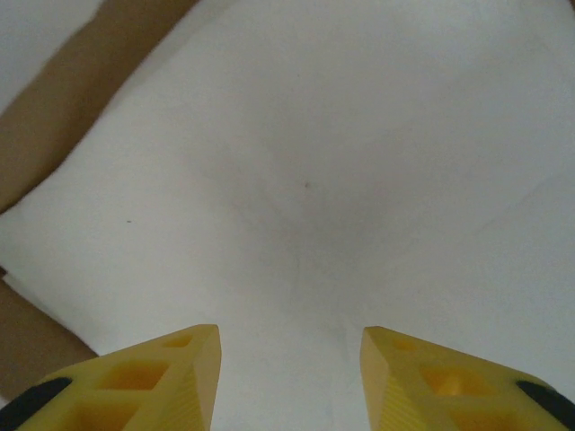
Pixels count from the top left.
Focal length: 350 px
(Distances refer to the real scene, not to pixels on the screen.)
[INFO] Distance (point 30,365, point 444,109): 0.163 metres
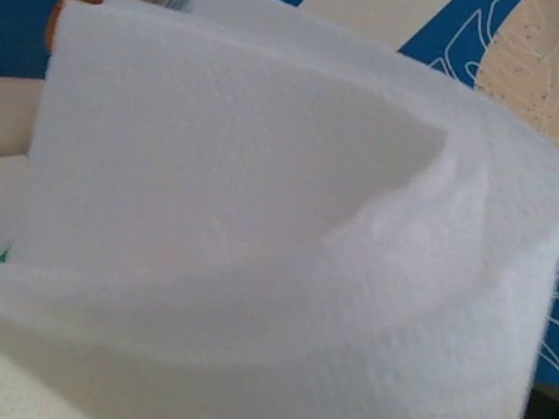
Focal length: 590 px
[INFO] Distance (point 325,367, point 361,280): 0.015 metres
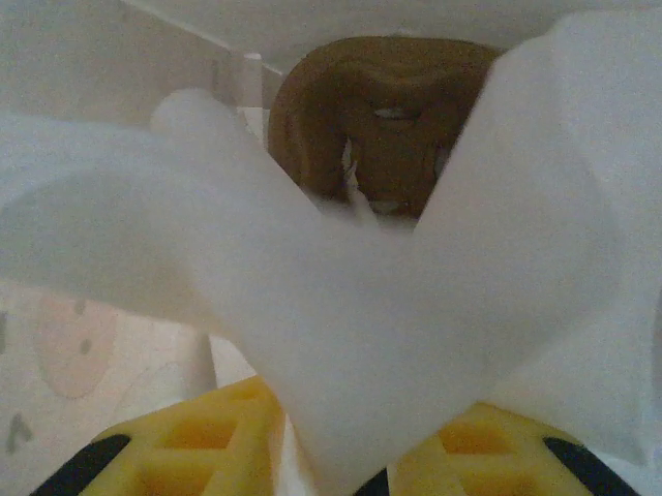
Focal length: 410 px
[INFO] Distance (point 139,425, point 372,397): 0.039 metres
